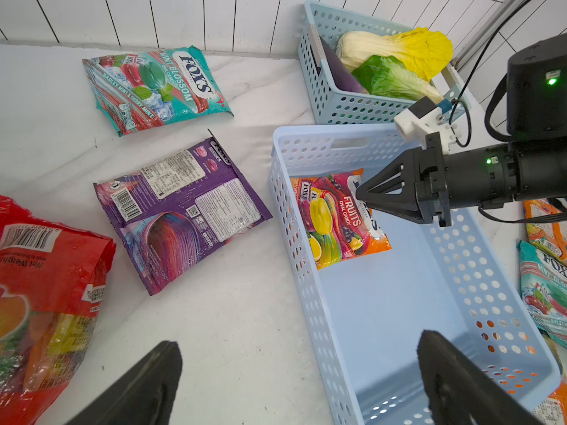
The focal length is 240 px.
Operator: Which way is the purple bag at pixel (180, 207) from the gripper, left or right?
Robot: left
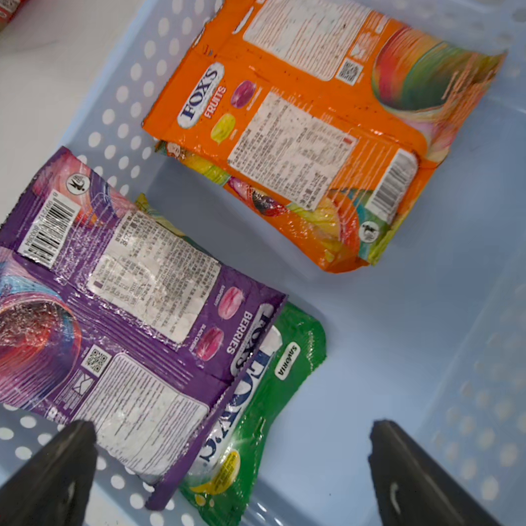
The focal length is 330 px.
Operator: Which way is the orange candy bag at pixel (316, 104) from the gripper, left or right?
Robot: right
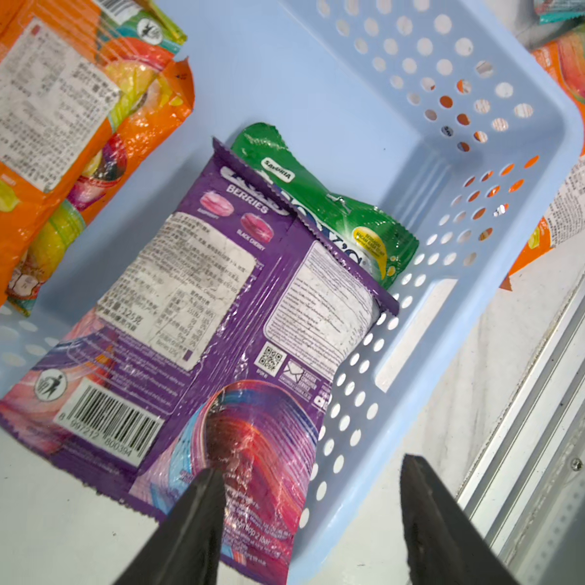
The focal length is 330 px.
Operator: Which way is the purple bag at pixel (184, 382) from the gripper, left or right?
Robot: left
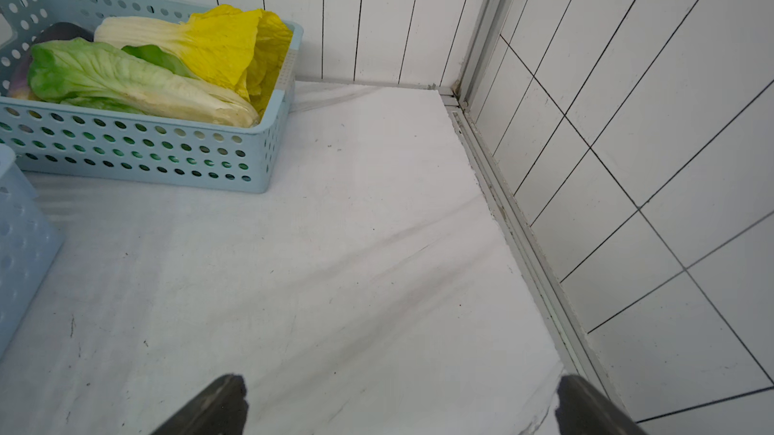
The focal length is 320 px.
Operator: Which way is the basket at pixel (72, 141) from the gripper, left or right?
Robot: left
